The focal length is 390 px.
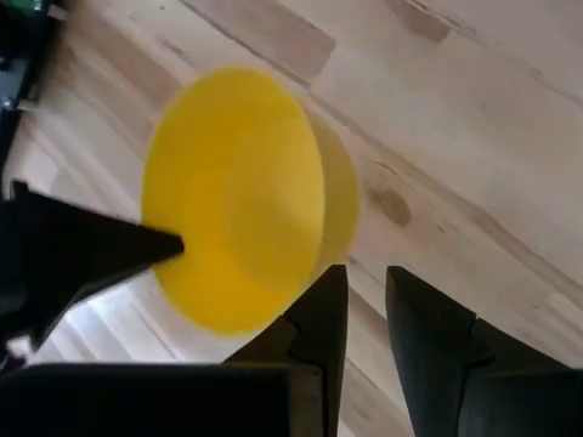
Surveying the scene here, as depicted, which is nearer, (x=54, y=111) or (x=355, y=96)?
(x=355, y=96)

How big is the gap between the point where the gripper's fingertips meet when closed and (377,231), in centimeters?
16.6

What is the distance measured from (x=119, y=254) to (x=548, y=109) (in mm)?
241

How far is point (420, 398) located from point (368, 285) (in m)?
0.20

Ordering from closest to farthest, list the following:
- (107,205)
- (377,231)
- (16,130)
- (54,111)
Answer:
(377,231) < (107,205) < (54,111) < (16,130)

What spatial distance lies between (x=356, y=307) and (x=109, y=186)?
0.958 feet

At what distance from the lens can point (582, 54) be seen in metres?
0.20

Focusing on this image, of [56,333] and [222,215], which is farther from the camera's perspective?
[56,333]

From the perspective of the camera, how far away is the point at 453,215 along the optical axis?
0.24 metres

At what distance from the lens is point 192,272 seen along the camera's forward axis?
21.7 cm

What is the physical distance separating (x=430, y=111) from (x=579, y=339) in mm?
162

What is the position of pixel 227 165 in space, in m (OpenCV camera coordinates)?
(-0.035, -0.029, 0.223)

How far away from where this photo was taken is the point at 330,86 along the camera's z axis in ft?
0.94

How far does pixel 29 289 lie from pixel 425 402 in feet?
0.52

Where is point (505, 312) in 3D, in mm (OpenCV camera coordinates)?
(130, 57, 225)

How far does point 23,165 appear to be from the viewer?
0.52 metres

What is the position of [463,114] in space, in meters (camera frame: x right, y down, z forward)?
(0.107, -0.065, 0.236)

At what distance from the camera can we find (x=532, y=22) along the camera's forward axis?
0.699 feet

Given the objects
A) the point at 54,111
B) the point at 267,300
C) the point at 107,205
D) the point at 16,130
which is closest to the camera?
the point at 267,300

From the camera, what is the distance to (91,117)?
439 mm

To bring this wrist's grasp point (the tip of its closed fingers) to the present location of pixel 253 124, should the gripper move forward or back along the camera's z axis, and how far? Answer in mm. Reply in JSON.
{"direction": "forward", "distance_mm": 102}

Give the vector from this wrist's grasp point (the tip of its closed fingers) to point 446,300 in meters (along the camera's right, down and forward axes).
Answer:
(0.011, -0.003, -0.028)

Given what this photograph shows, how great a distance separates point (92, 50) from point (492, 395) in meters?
0.49

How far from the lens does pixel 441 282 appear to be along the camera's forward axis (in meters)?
0.25

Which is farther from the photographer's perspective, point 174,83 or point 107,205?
point 107,205

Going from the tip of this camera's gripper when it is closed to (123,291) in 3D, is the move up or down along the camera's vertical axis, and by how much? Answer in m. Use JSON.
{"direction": "down", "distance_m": 0.055}

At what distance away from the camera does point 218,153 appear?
220 mm
